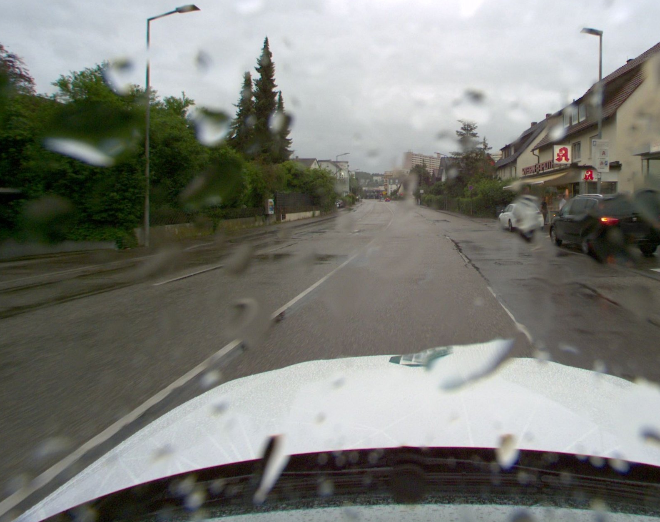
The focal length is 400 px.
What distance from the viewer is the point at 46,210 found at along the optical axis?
15.9 m

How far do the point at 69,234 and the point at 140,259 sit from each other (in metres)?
3.92

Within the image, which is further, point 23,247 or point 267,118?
point 267,118

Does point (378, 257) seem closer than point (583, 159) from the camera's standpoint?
Yes

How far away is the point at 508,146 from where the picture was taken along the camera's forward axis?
43903 mm

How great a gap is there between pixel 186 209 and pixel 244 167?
6.89m

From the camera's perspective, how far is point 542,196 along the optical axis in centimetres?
2623

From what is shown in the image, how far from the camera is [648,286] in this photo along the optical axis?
20.4 ft

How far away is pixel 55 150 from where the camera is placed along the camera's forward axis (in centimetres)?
1527

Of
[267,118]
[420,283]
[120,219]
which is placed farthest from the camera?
[267,118]

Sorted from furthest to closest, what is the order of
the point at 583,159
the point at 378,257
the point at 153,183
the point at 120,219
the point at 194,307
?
1. the point at 583,159
2. the point at 153,183
3. the point at 120,219
4. the point at 378,257
5. the point at 194,307

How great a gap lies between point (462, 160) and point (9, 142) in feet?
166

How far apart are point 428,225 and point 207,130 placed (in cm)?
1391

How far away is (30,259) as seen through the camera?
14.1m

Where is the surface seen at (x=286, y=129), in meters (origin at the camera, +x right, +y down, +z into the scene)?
(-5.82, -18.53, 58.15)

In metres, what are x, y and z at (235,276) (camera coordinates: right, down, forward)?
(-1.94, 0.28, 9.60)

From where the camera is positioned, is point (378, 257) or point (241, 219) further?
point (241, 219)

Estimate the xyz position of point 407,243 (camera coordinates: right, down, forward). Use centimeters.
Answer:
(306, -65, 1540)

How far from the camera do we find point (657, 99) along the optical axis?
59.1 ft

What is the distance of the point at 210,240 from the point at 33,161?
6065 millimetres

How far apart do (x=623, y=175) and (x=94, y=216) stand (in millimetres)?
24141

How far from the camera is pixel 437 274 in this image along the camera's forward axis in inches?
338

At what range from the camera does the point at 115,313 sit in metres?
6.68
